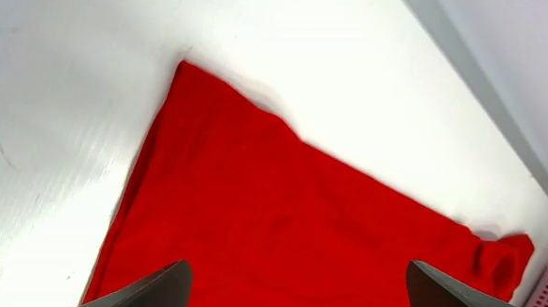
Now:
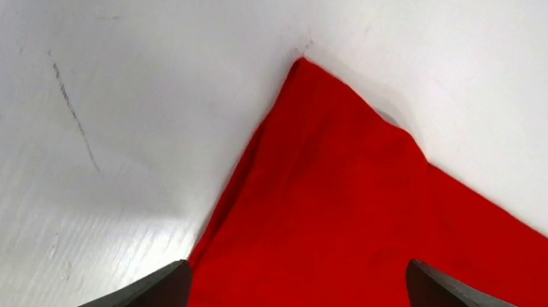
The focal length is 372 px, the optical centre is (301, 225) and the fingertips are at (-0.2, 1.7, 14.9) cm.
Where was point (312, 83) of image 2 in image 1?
[195, 81]
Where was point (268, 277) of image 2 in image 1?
[181, 248]
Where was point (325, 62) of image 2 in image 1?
[204, 64]
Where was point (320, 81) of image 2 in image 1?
[201, 79]
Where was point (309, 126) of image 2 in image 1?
[198, 116]
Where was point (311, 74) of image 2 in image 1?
[193, 74]
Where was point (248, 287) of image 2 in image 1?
[164, 259]
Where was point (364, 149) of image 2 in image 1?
[246, 132]
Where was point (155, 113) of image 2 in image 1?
[60, 110]
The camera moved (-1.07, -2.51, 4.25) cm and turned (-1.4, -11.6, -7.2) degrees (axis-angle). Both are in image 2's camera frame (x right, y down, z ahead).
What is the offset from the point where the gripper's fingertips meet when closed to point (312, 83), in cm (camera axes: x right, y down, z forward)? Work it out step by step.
Same point in image 1: (195, 81)
Lens distortion: small, but the point shifts too little to triangulate reliably
Depth by eye ≈ 15.7 cm
Right of the camera = (x − centre x) × depth ÷ focal length = (312 − 301) × 15.7 ÷ 372 = 0.5 cm
Down from the camera = (y − centre y) × depth ÷ focal length = (83 − 225) × 15.7 ÷ 372 = -6.0 cm
Offset = (right, down, depth) − fingertips = (0.5, -6.0, 15.7) − (-0.2, 1.7, 14.9) = (0.7, -7.7, 0.8) cm
Is that point where the fingertips would close? no
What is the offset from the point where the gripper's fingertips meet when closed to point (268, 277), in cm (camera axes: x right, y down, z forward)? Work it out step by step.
Same point in image 1: (181, 248)
Lens distortion: small
Without the rotation = (181, 248) rotated by (1.4, 11.6, 7.2) degrees = (259, 228)
Disparity in y = 228 − 277 = -49 px
Pixels from centre = 228 − 225 = 3 px
Depth = (focal length × move down − pixels from centre × move ahead) ÷ disparity = (372 × (-2.51) − 3 × 4.25) ÷ (-49) = (-933.72 − 12.75) ÷ (-49) = -946.47 ÷ (-49) = 19.3 cm
Right of the camera = (x − centre x) × depth ÷ focal length = (268 − 301) × 19.3 ÷ 372 = -1.7 cm
Down from the camera = (y − centre y) × depth ÷ focal length = (277 − 225) × 19.3 ÷ 372 = 2.7 cm
Offset = (right, down, depth) − fingertips = (-1.7, 2.7, 19.3) − (-0.2, 1.7, 14.9) = (-1.5, 1.0, 4.4) cm
Is that point where the fingertips would close? no
